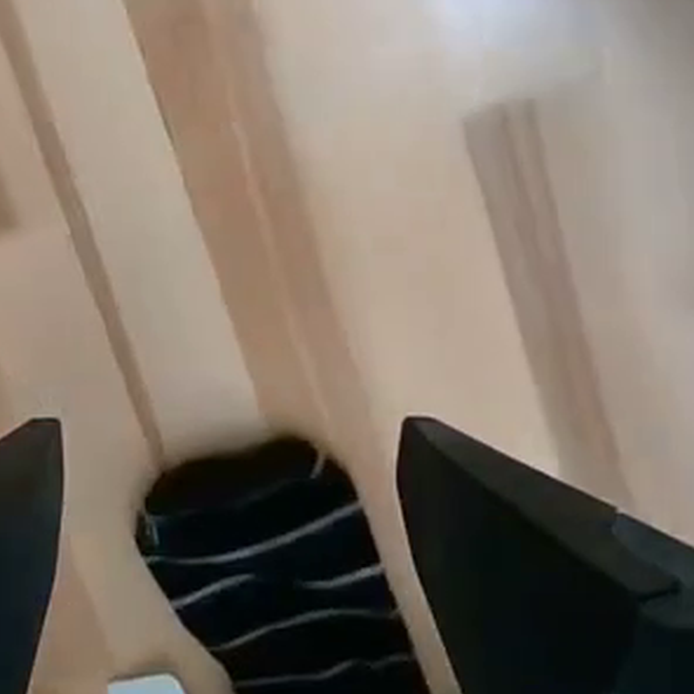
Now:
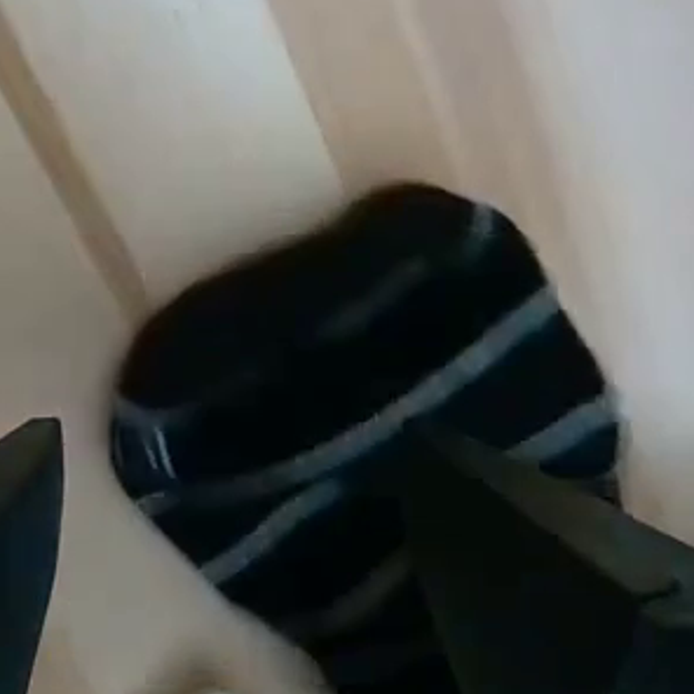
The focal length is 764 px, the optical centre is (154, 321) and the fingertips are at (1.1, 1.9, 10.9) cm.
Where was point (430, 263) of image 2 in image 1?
[295, 481]
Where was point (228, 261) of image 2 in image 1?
[206, 453]
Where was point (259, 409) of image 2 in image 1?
[206, 526]
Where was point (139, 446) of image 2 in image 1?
[145, 530]
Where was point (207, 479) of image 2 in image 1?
[177, 556]
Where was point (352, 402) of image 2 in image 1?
[257, 533]
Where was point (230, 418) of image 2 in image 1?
[194, 527]
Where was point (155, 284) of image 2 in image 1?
[170, 455]
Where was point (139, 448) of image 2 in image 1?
[144, 531]
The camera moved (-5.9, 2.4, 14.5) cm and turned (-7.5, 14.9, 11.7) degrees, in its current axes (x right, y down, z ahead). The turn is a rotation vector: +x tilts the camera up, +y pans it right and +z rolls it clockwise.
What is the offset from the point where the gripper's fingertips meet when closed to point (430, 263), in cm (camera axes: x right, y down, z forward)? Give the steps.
Same point in image 1: (295, 481)
Lens distortion: small
Without the rotation = (295, 481) rotated by (7.5, -14.9, -11.7) degrees = (113, 366)
Disparity in x = 113 - 430 = -317 px
Pixels from centre = 113 - 154 = -41 px
Depth = (focal length * move right - pixels from centre * move ahead) / disparity = (764 * (-5.9) - (-41) * 14.5) / (-317) = (-4507.6 - (-594.5)) / (-317) = -3913.1 / (-317) = 12.3 cm
Right of the camera = (x - centre x) * depth / focal length = (430 - 154) * 12.3 / 764 = 4.4 cm
Down from the camera = (y - centre y) * depth / focal length = (263 - 321) * 12.3 / 764 = -0.9 cm
Offset = (right, down, depth) - fingertips = (4.4, -0.9, 12.3) - (1.1, 1.9, 10.9) = (3.3, -2.8, 1.4) cm
Between the fingers? no
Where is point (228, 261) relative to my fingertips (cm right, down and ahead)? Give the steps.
Same point in image 1: (206, 453)
Lens distortion: small
Without the rotation = (206, 453) rotated by (7.5, -14.9, -11.7) degrees = (23, 360)
Disparity in x = 23 - 228 = -205 px
Pixels from centre = 23 - 154 = -131 px
Depth = (focal length * move right - pixels from centre * move ahead) / disparity = (764 * (-5.9) - (-131) * 14.5) / (-205) = (-4507.6 - (-1899.5)) / (-205) = -2608.1 / (-205) = 12.7 cm
Right of the camera = (x - centre x) * depth / focal length = (228 - 154) * 12.7 / 764 = 1.2 cm
Down from the camera = (y - centre y) * depth / focal length = (261 - 321) * 12.7 / 764 = -1.0 cm
Offset = (right, down, depth) - fingertips = (1.2, -1.0, 12.7) - (1.1, 1.9, 10.9) = (0.1, -2.9, 1.8) cm
Between the fingers? no
